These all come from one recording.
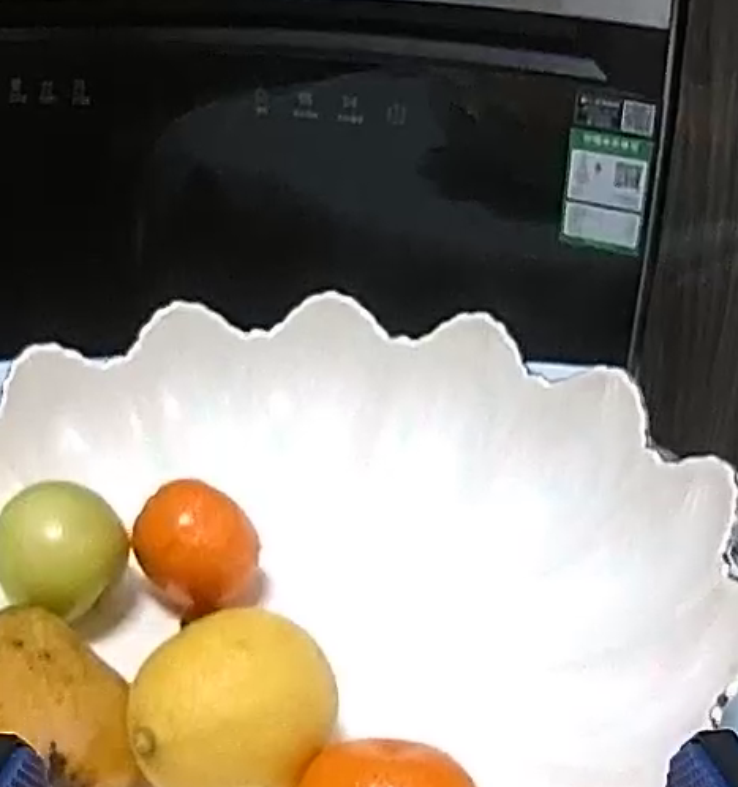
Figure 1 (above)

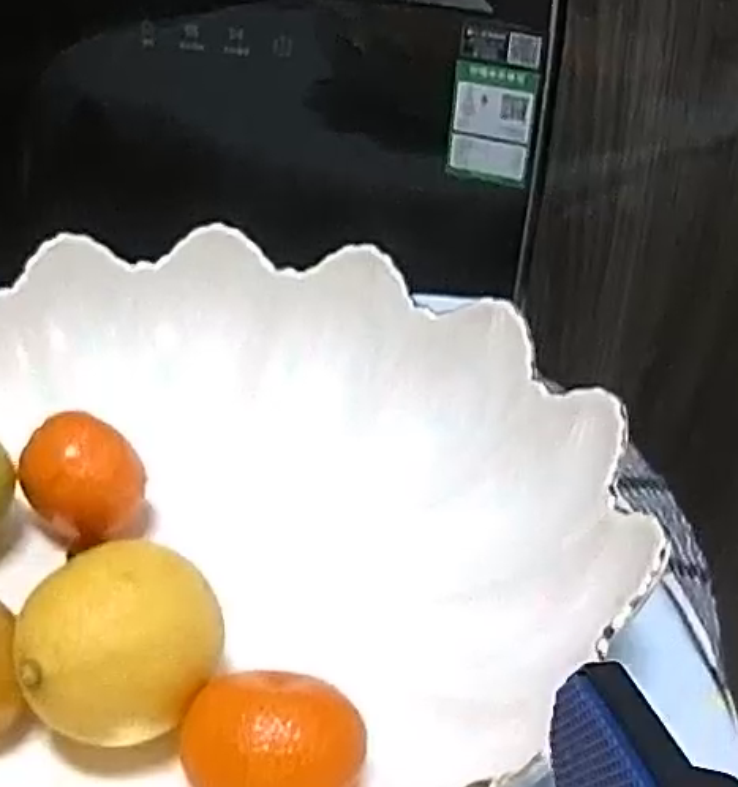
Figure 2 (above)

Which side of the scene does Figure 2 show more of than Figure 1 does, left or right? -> right
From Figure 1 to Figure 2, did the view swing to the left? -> no
